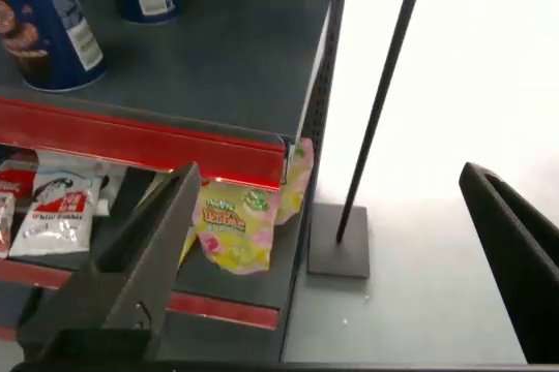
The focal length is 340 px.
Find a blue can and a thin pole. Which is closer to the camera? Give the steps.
Blue can: pixel (41, 27), depth ≈ 24.8 cm
Thin pole: pixel (371, 134), depth ≈ 85.7 cm
Depths: 24.8 < 85.7
Closer: blue can
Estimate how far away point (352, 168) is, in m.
1.521
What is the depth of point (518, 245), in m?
0.093
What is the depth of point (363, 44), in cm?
201.8
